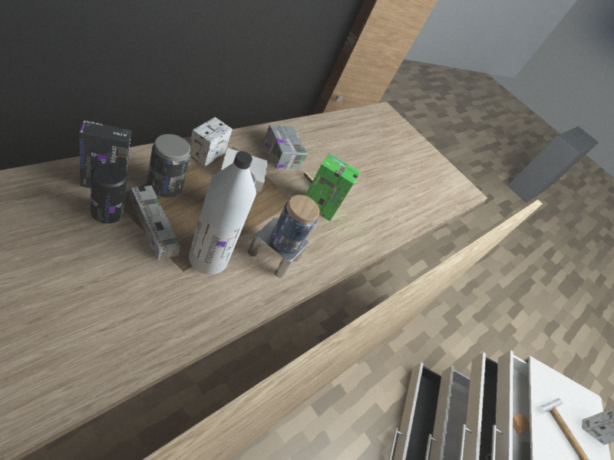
* **the jar located at 168,165 distance from viewpoint:** 37.7 inches.
* **distance from the point at 82,44 to the jar located at 168,165:** 20.2 inches.
* **the box located at 209,141 depth:** 43.1 inches.
